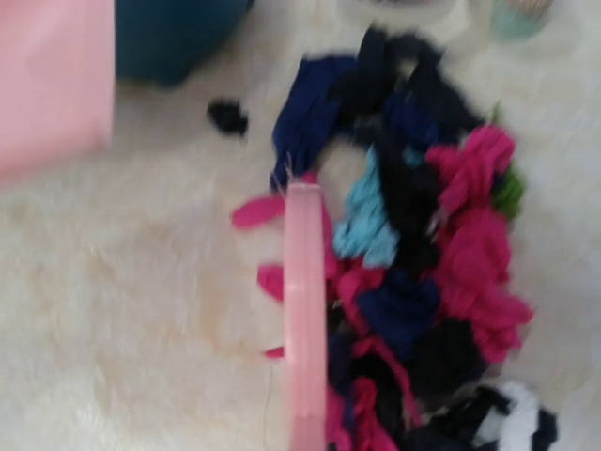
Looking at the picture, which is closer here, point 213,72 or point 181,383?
point 181,383

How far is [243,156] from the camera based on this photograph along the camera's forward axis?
0.394m

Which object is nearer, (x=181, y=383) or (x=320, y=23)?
(x=181, y=383)

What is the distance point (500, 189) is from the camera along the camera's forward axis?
318mm

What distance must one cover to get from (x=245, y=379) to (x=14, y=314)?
22.0 centimetres

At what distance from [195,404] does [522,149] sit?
12.12 inches

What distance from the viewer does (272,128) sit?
40.2 cm

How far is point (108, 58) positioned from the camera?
0.616ft

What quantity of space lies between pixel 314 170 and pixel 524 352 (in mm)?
203

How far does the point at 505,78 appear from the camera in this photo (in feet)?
1.234

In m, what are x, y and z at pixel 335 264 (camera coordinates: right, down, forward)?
(0.026, 0.025, 0.313)

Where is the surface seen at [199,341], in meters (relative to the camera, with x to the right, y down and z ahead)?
(-0.070, 0.084, 0.339)

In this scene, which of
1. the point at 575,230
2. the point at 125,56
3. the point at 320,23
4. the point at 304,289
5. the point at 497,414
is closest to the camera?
the point at 304,289

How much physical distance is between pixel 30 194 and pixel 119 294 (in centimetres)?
15.8

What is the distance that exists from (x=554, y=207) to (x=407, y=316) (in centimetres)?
14.7

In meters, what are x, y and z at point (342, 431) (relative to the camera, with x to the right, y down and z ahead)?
(0.027, 0.120, 0.266)

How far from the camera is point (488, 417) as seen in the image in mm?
276

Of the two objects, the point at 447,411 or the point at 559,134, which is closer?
the point at 447,411

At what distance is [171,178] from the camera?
40.0 centimetres

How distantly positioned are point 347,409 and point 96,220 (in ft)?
0.875

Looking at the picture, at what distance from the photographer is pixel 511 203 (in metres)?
0.311

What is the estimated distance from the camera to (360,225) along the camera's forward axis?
1.029 ft

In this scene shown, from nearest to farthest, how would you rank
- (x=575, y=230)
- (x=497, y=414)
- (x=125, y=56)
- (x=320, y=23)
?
1. (x=497, y=414)
2. (x=575, y=230)
3. (x=125, y=56)
4. (x=320, y=23)
